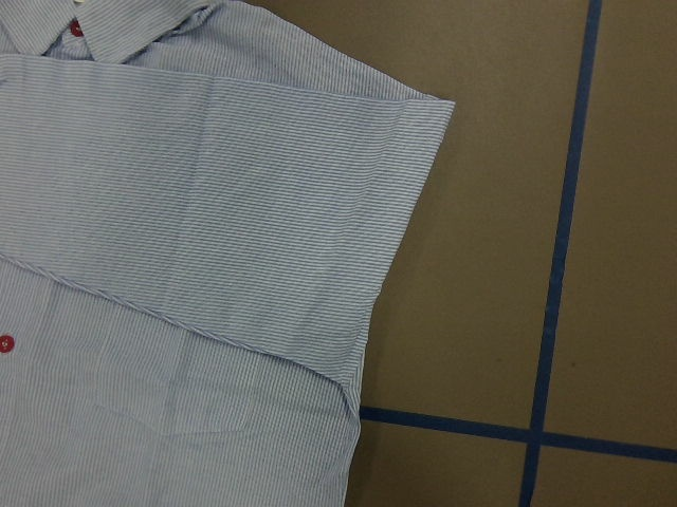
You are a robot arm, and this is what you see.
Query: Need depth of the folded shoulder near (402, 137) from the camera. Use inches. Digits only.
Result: 14.2
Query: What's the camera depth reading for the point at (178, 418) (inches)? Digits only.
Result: 13.7
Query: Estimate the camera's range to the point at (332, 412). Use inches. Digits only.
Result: 14.0
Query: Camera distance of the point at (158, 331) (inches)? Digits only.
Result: 13.6
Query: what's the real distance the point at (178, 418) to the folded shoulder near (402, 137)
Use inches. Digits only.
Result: 10.2
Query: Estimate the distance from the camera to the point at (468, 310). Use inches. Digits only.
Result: 14.2
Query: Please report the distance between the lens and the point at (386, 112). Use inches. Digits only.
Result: 14.3
